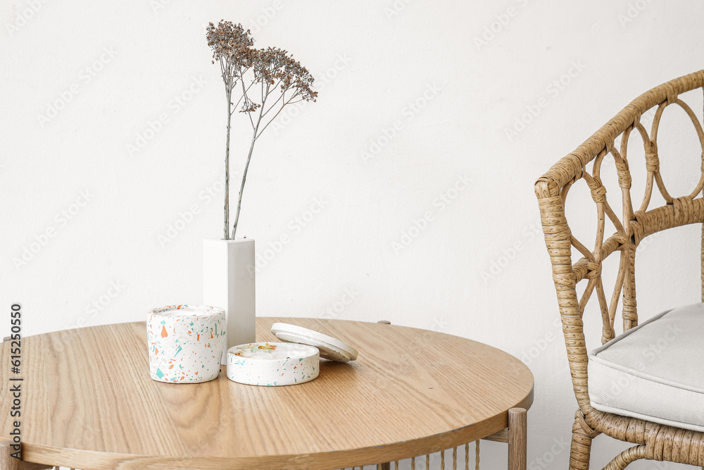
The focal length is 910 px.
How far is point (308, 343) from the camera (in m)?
1.081
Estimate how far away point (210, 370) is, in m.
1.014
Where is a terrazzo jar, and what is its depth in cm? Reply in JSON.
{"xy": [273, 363], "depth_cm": 100.3}
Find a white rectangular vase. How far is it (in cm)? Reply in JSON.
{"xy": [231, 286], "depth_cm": 107.7}
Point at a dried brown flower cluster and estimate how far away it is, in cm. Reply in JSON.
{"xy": [265, 79], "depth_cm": 110.0}
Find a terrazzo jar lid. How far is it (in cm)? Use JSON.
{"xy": [317, 341], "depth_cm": 107.3}
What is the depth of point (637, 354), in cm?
107.4
